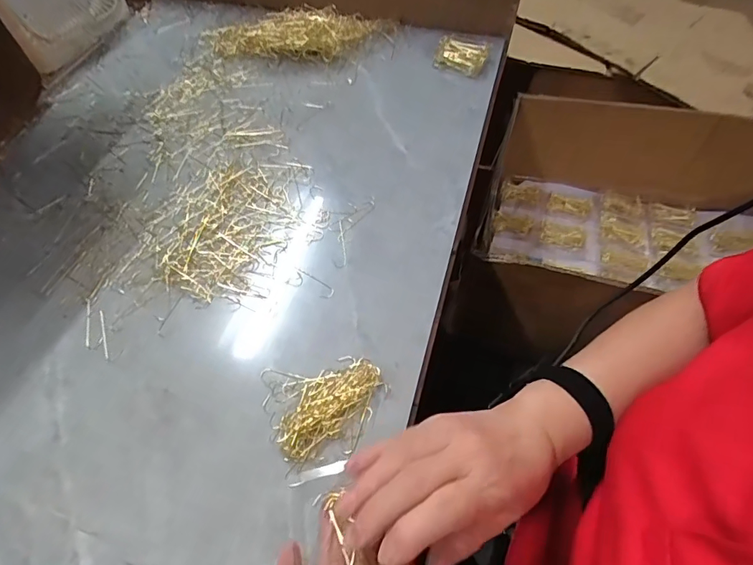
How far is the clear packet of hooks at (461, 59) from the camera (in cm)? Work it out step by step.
Edge pixels: (437, 48), (485, 62)
True size ≈ 6.8 cm
Apparent size = √((485 − 437)² + (62 − 48)²) = 50 px
Focal length ≈ 450 px
Depth = focal length × true size / apparent size = 450 × 6.8 / 50 = 61.2 cm
